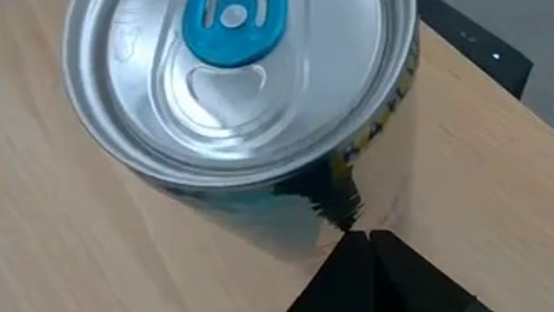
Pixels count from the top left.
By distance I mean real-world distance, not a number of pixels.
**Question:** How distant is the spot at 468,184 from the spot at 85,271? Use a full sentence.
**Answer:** The spot at 85,271 and the spot at 468,184 are 0.15 meters apart.

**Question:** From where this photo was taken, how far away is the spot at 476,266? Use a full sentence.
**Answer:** The z-distance from the camera to the spot at 476,266 is 0.18 meters.

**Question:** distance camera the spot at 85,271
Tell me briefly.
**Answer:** The spot at 85,271 sits 0.22 meters from the camera.

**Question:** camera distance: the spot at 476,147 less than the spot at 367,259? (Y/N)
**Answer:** N

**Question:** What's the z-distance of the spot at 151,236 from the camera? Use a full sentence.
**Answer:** Seen from the camera, the spot at 151,236 lies at a depth of 0.22 meters.

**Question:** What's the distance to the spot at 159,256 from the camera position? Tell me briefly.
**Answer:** The scene depth at the spot at 159,256 is 0.21 meters.

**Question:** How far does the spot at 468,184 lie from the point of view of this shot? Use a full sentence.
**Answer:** From the look of it, the spot at 468,184 is 0.19 meters from the camera.

